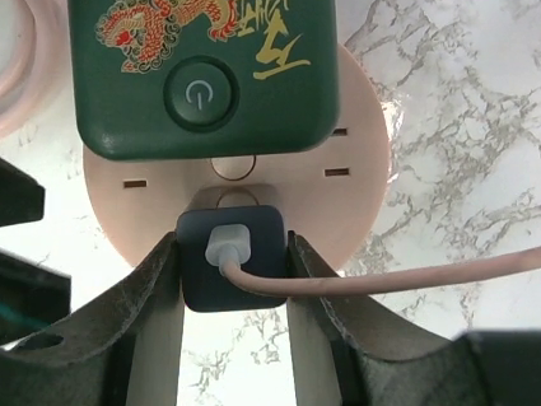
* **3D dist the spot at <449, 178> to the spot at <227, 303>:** 4 inches
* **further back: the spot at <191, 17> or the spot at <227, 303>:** the spot at <227, 303>
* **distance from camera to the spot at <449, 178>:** 8 inches
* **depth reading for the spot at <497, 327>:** 8 inches
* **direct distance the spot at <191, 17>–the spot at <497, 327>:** 7 inches
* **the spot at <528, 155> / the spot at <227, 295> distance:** 5 inches
